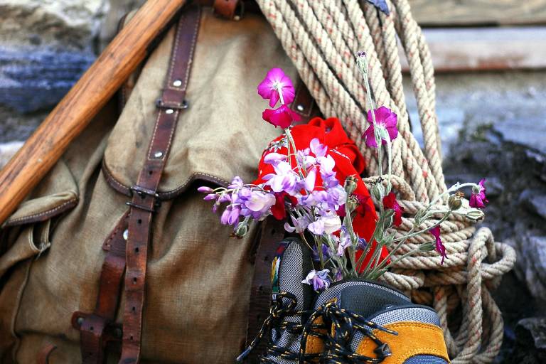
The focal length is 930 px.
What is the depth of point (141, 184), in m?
1.058
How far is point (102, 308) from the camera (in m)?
1.042
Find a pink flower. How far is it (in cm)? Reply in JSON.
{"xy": [382, 124], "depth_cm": 88.7}
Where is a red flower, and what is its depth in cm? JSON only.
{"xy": [439, 242], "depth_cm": 88.9}
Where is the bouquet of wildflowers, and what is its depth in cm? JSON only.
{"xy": [335, 197], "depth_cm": 84.9}
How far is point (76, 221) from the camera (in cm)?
109.5
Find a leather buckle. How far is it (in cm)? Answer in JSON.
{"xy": [171, 105], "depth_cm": 111.4}
